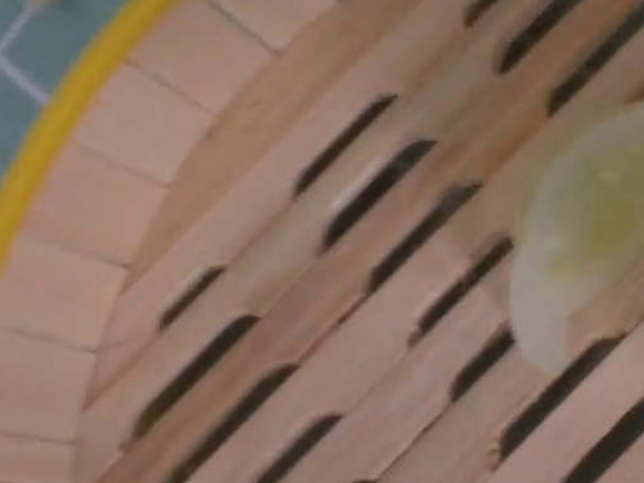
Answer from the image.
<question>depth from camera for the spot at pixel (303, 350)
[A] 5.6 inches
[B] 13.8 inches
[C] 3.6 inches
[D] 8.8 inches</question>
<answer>D</answer>
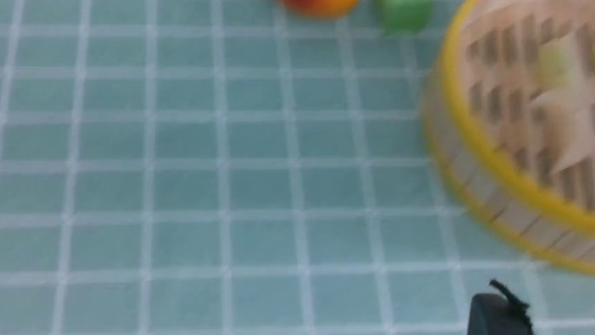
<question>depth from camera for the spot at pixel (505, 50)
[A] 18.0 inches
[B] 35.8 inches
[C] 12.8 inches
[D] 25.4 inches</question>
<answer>A</answer>
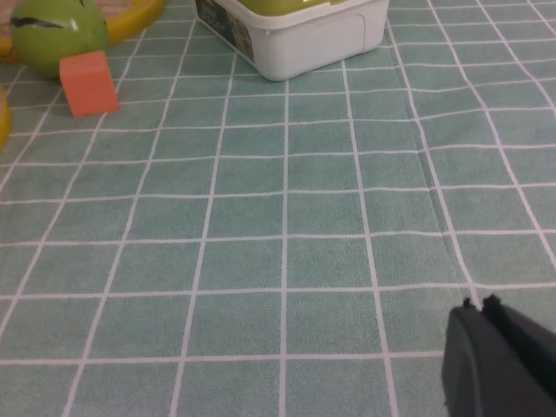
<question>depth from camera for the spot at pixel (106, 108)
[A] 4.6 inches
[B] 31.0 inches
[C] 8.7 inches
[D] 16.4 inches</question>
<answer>D</answer>
